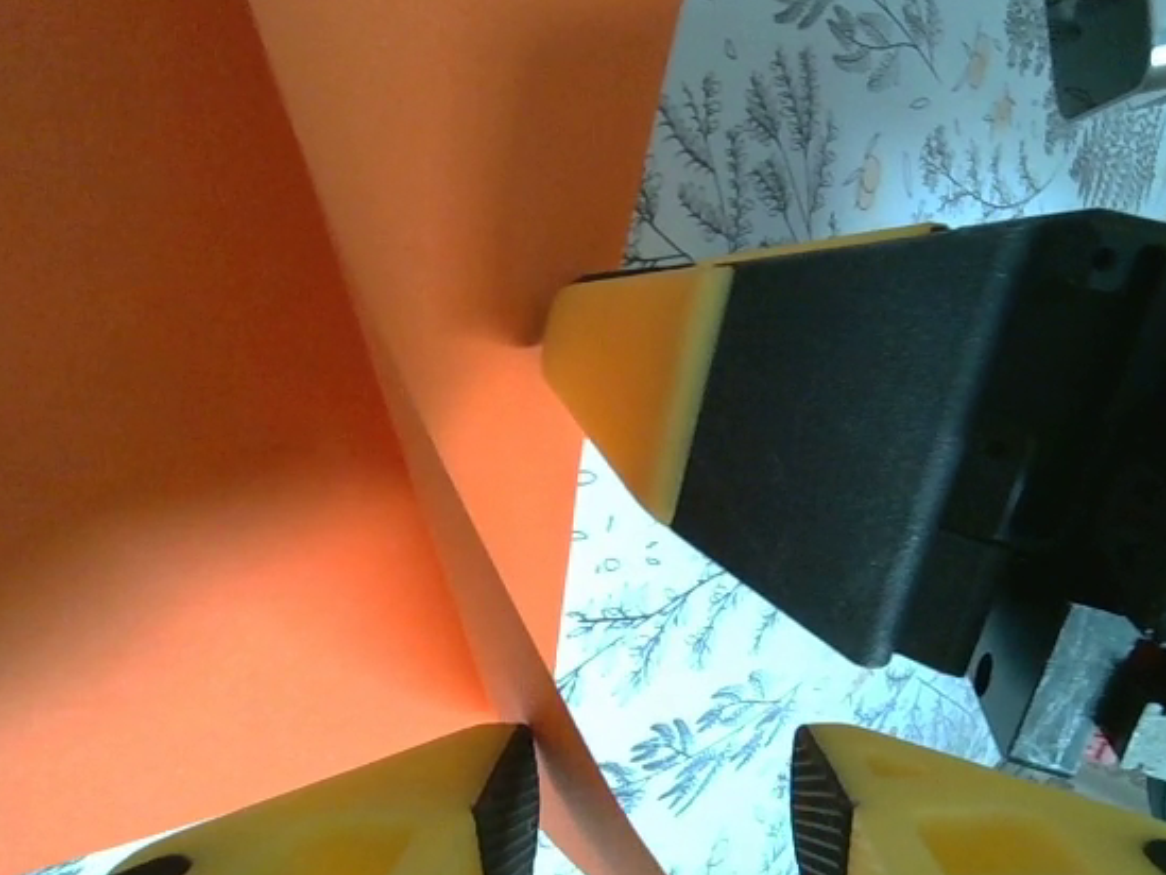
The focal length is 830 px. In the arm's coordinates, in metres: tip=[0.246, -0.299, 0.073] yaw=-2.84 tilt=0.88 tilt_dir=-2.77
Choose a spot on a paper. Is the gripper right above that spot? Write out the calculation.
Paper: pixel (217, 372)
Spot straight below the gripper: (370, 590)
Gap right in the picture ≈ -0.015 m
Gap up in the picture ≈ 0.039 m
Picture right, in the arm's axes = (cos(yaw), sin(yaw)) = (cos(-2.84), sin(-2.84)) = (-0.955, -0.297)
Picture up, in the arm's axes = (-sin(yaw), cos(yaw)) = (0.297, -0.955)
Move = gap right × picture right + gap up × picture up = -0.015 × (-0.955, -0.297) + 0.039 × (0.297, -0.955) = (0.026, -0.033) m
Target = tip + move = (0.246, -0.299) + (0.026, -0.033) = (0.272, -0.332) m
Distance to move = √(0.026² + (-0.033)²) = 0.042 m
Lined up (within 0.02 m)? 0.042 ≥ 0.02, so no
